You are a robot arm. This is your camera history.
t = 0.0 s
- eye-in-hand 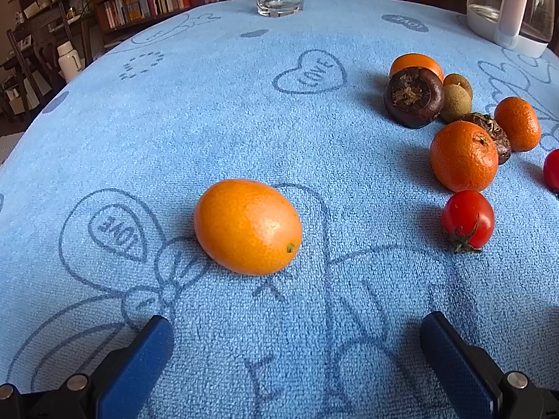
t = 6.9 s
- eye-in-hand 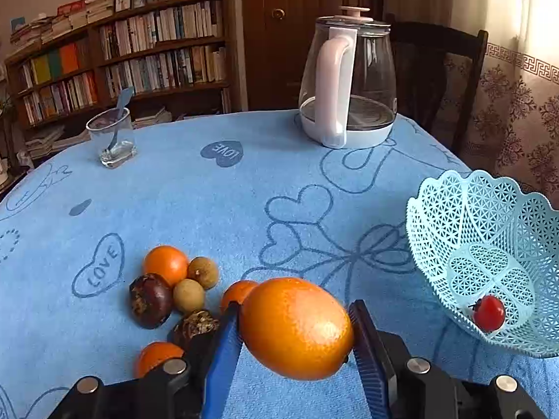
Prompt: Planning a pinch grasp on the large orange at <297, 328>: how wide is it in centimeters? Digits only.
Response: 4.2

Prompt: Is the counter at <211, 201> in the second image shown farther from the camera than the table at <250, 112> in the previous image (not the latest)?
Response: yes

